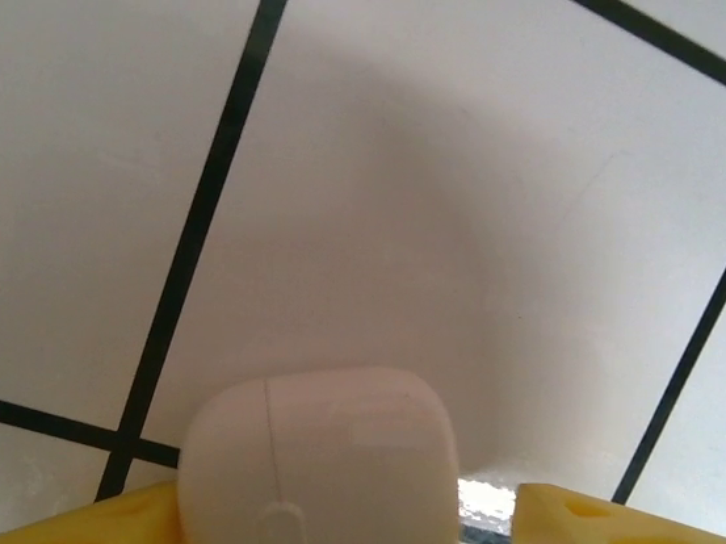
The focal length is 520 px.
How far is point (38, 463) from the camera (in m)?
0.089
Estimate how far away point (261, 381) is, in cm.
8.3
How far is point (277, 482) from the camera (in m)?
0.072
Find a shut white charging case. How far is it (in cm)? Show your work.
Location: (318, 506)
Edges: (180, 513), (455, 490)
Apparent span = sqrt((455 - 180)**2 + (513 - 490)**2) = 276 px
True span ~ 4.0 cm
Distance = focal length * true span / apparent span = 520 * 4.0 / 276 = 7.5 cm
